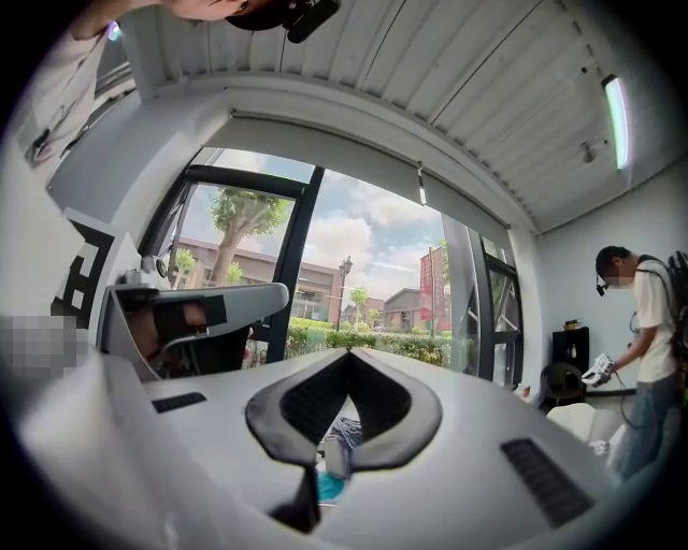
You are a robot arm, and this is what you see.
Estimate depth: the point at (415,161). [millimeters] About 1267 millimeters.
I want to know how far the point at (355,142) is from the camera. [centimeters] About 114.9 centimeters.
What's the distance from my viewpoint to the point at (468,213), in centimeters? About 140.0 centimeters.
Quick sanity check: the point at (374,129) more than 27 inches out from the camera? Yes.
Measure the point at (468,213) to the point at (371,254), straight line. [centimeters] About 125.2 centimeters.
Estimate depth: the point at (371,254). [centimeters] About 102.1 centimeters.
